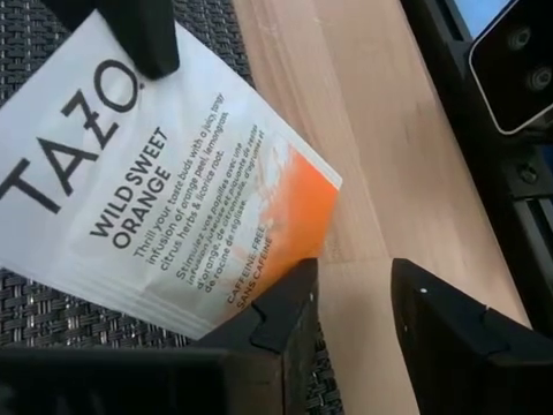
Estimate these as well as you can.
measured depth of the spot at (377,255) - 11.5 centimetres.
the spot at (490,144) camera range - 14.2 centimetres.
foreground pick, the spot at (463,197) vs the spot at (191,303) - The spot at (191,303).
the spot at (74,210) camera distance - 7.2 centimetres.
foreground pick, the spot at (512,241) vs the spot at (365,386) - The spot at (365,386).
